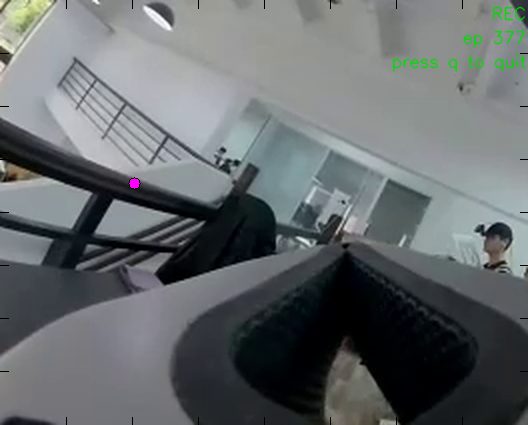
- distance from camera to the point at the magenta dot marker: 922 millimetres
